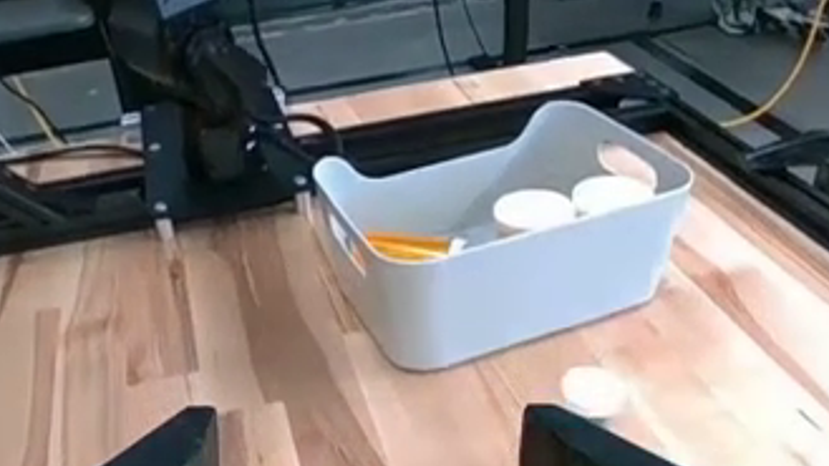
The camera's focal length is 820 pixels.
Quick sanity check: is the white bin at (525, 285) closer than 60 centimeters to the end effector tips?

yes

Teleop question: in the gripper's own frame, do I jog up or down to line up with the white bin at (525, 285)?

down

